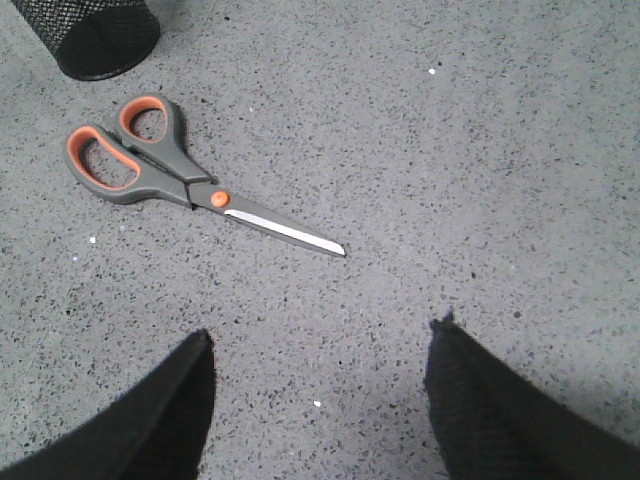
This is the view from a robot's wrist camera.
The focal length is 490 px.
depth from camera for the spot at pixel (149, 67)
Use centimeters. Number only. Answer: 36.6
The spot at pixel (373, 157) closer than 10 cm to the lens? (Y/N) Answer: N.
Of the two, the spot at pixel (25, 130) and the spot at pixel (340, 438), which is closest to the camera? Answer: spot at pixel (340, 438)
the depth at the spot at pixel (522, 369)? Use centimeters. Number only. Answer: 22.1
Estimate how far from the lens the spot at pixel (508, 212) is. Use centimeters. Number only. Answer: 26.2
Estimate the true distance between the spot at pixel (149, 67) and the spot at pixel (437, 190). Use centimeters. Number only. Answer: 23.5
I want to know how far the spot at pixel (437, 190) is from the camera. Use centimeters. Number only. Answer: 27.6
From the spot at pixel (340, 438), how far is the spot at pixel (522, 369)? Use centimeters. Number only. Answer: 8.7
